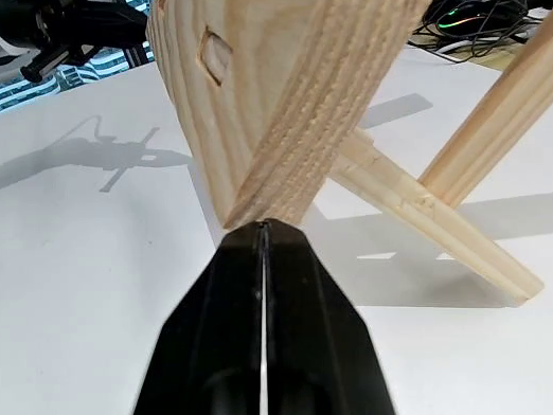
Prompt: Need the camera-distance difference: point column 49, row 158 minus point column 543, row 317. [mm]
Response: 229 mm

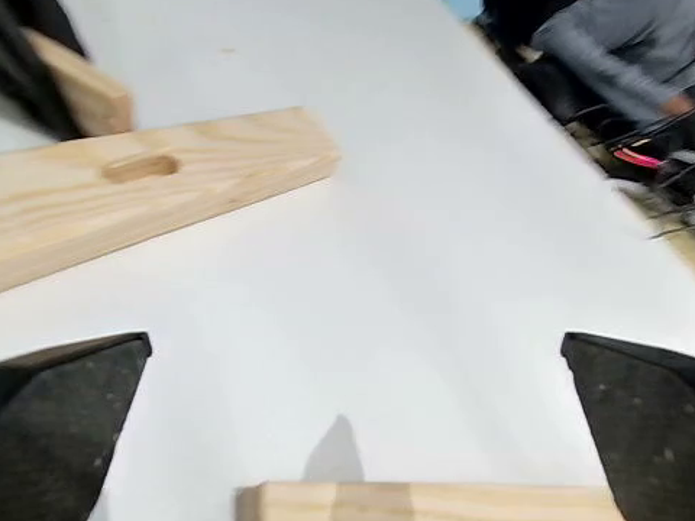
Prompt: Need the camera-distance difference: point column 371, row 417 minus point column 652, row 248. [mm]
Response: -237 mm

